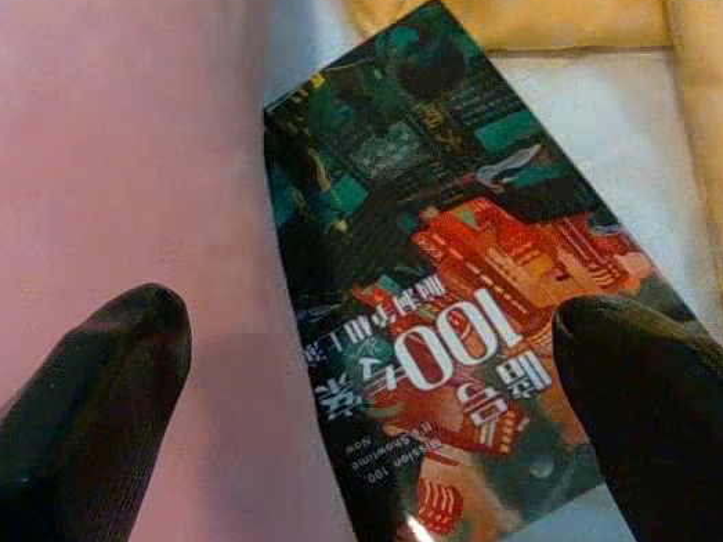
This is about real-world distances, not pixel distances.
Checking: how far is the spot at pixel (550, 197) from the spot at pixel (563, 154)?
0.7 inches
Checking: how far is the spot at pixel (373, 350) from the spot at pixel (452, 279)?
1.6 inches
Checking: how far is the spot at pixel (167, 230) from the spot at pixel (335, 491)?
3.3 inches
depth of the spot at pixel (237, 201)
6.1 inches
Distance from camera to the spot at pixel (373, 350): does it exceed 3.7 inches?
Yes
